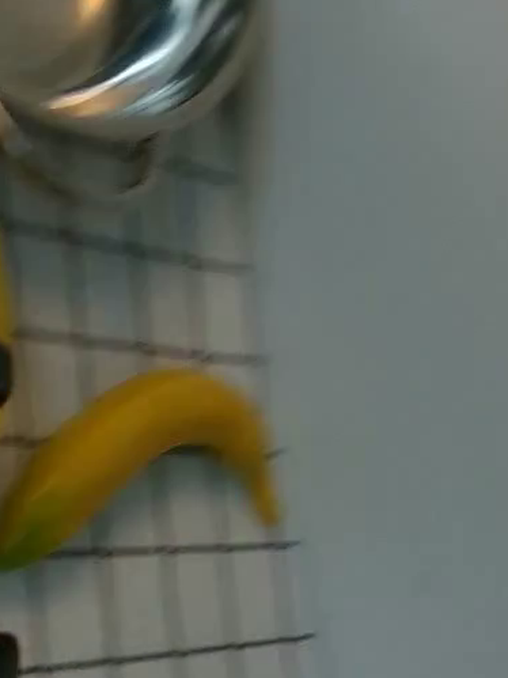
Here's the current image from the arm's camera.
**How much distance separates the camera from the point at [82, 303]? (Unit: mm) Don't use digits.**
Five hundred fifty-seven millimetres

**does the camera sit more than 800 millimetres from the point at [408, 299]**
No

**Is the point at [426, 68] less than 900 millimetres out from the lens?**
Yes

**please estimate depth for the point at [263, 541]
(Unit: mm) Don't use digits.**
Six hundred two millimetres

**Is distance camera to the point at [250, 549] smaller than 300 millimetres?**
No

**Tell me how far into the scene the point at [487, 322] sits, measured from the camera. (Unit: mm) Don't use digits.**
Five hundred forty-five millimetres

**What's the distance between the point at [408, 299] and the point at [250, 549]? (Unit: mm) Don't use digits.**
One hundred forty-two millimetres

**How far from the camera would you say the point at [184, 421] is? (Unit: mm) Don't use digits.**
Five hundred forty-five millimetres

